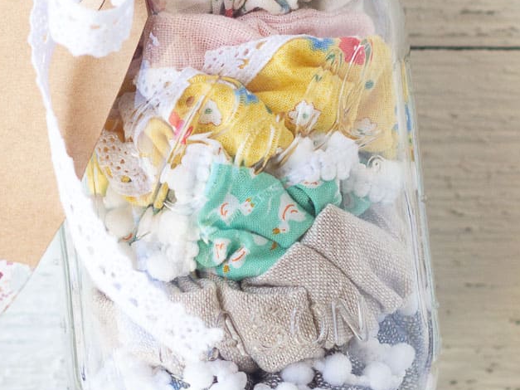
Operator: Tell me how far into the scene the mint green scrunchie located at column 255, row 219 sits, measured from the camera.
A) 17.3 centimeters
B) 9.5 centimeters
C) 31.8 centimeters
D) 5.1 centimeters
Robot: C
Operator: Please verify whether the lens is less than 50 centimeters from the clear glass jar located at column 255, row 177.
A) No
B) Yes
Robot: B
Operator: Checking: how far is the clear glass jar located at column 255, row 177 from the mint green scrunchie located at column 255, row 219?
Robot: 0.8 centimeters.
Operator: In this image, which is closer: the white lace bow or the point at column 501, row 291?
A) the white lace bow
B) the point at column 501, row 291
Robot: A
